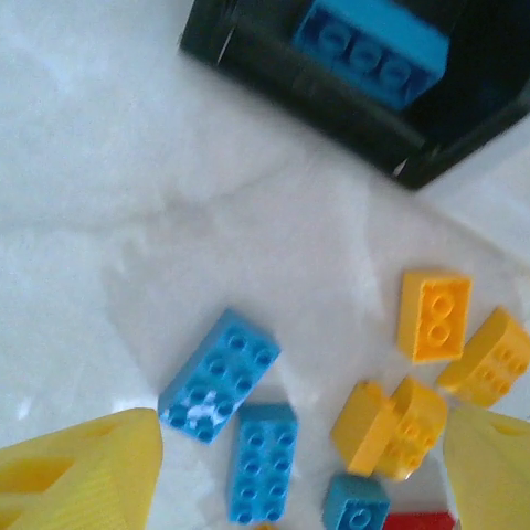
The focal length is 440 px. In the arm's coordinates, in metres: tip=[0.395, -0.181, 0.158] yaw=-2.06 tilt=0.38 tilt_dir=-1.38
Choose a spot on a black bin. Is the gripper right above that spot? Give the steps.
Black bin: at (395, 133)
Where the gripper would land: (220, 279)
Error right in the picture ≈ 0.070 m
Error up in the picture ≈ 0.069 m
Picture right, in the arm's axes = (cos(yaw), sin(yaw)) = (cos(-2.06), sin(-2.06)) = (-0.470, -0.883)
Picture up, in the arm's axes = (-sin(yaw), cos(yaw)) = (0.883, -0.470)
Move = error right * picture right + error up * picture up = 0.070 * (-0.470, -0.883) + 0.069 * (0.883, -0.470) = (0.028, -0.094) m
New position = tip + move = (0.395, -0.181) + (0.028, -0.094) = (0.423, -0.275) m
Length of the move = sqrt(0.028^2 + (-0.094)^2) = 0.098 m
Lined up (within 0.02 m)? 0.098 >= 0.02, so no
